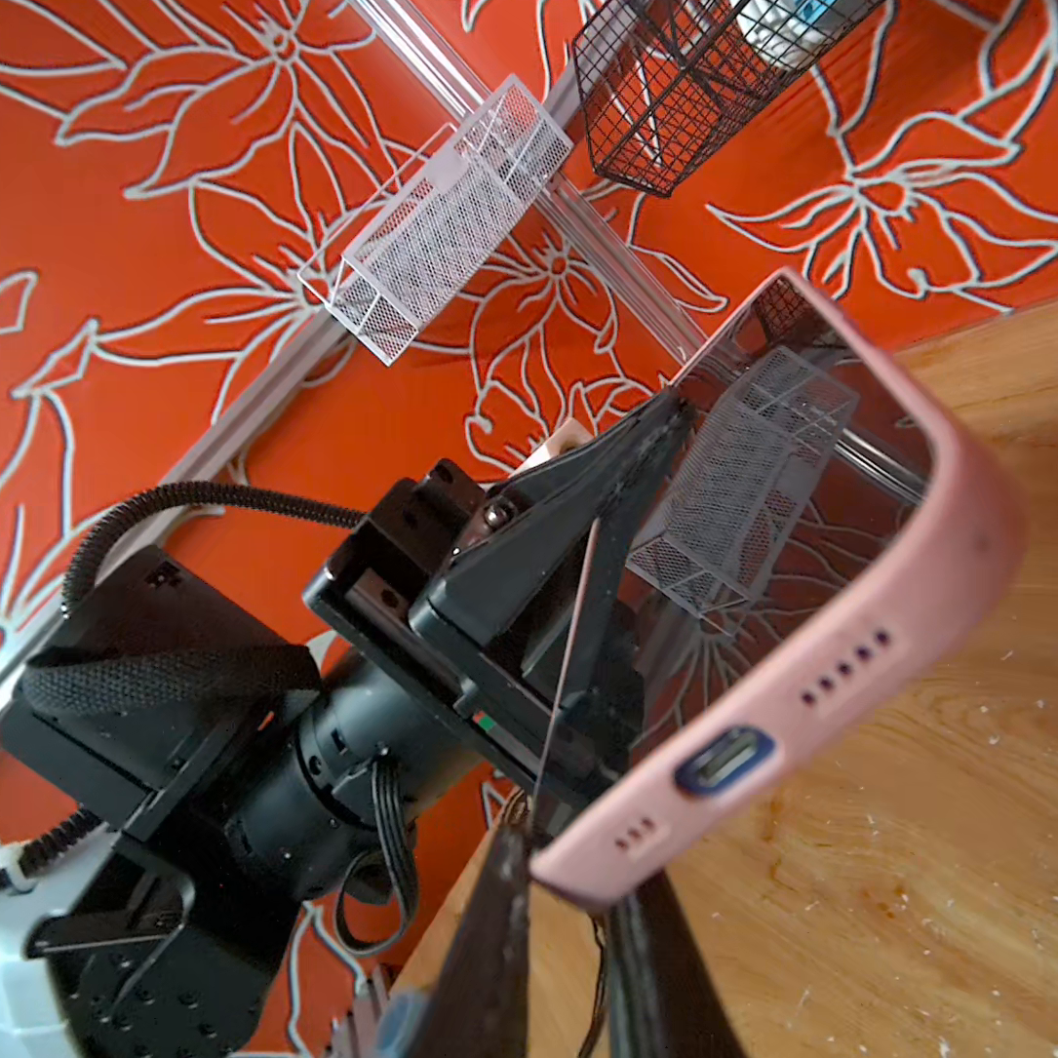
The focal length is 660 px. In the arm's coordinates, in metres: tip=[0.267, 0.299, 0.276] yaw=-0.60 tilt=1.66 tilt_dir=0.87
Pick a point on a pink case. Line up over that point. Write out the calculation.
Pink case: at (590, 857)
Spot straight below the gripper: (578, 858)
Offset right in the image: about 0.009 m
Offset up in the image: about -0.010 m
Image right, in the arm's axes = (cos(yaw), sin(yaw)) = (cos(-0.60), sin(-0.60)) = (0.825, -0.565)
Image up, in the arm's axes = (-sin(yaw), cos(yaw)) = (0.565, 0.825)
Move = offset right * image right + offset up * image up = 0.009 * (0.825, -0.565) + (-0.010) * (0.565, 0.825) = (0.002, -0.013) m
New position = tip + move = (0.267, 0.299) + (0.002, -0.013) = (0.269, 0.286) m
Length of the move = sqrt(0.002^2 + (-0.013)^2) = 0.013 m
Lined up before the move (within 0.02 m)? 0.013 < 0.02, so yes
